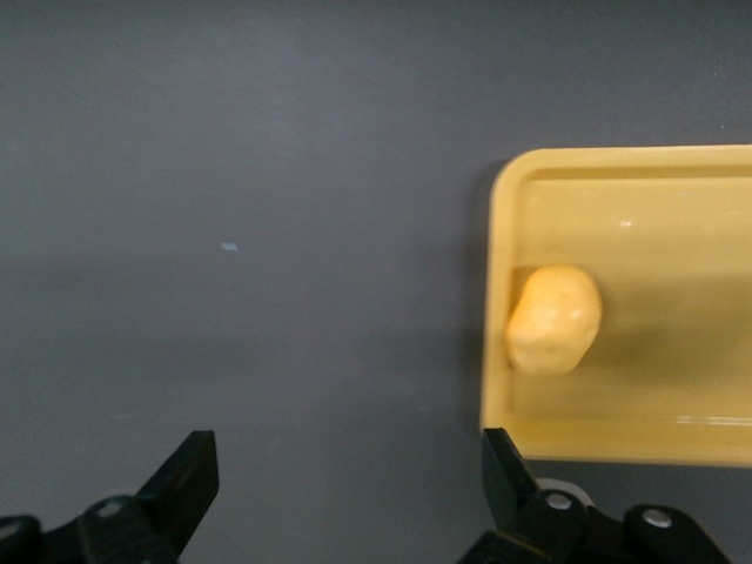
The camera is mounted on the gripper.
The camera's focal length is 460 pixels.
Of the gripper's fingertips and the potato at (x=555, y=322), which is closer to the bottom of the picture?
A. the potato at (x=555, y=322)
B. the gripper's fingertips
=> B
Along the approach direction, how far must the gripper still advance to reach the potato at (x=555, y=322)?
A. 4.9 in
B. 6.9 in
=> B
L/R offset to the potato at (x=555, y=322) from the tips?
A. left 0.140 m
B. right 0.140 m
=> B
